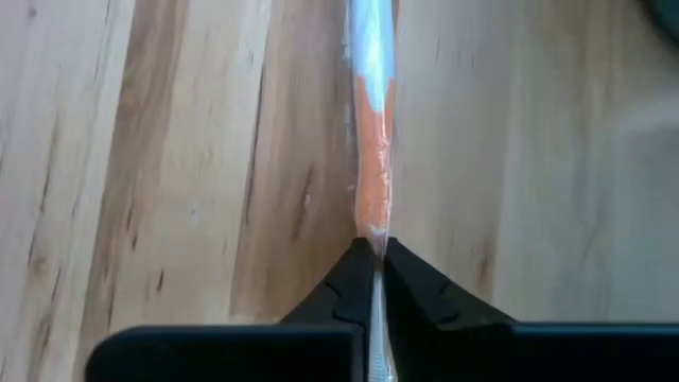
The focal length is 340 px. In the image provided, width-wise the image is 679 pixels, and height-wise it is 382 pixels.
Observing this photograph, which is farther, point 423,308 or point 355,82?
point 355,82

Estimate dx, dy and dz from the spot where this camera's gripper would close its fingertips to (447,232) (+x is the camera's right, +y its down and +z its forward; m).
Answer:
(0.023, -0.004, 0.006)

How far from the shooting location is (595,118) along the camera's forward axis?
0.123 m

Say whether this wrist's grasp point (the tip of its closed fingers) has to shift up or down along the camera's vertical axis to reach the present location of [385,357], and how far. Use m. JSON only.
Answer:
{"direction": "down", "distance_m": 0.031}

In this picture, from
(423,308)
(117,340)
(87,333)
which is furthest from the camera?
(87,333)

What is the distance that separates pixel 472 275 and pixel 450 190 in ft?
0.097

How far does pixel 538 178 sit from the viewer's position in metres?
0.120

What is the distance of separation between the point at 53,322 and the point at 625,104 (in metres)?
0.206

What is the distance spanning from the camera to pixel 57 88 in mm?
107

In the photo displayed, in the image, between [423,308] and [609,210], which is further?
[609,210]

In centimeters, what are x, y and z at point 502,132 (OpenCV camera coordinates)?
(5.5, -2.0, 11.9)

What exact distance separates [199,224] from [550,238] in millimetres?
118

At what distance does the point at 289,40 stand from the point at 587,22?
10.9 cm

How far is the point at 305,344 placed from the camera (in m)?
0.034

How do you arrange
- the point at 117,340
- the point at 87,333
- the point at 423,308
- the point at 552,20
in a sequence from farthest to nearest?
the point at 552,20 → the point at 87,333 → the point at 423,308 → the point at 117,340

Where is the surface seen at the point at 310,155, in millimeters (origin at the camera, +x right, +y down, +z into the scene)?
(-12, -11, 113)

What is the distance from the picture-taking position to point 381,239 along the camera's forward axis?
10.1 cm

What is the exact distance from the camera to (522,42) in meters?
0.122

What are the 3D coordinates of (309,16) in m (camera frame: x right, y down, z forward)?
(-0.013, -0.059, 0.116)

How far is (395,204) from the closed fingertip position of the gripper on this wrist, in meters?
0.016

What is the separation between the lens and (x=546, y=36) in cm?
12.3

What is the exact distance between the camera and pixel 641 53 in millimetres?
127

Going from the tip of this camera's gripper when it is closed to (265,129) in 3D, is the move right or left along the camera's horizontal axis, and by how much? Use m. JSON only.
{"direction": "left", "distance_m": 0.037}

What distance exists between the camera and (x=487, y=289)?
0.378 ft

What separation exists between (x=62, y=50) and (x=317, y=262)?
0.106 meters
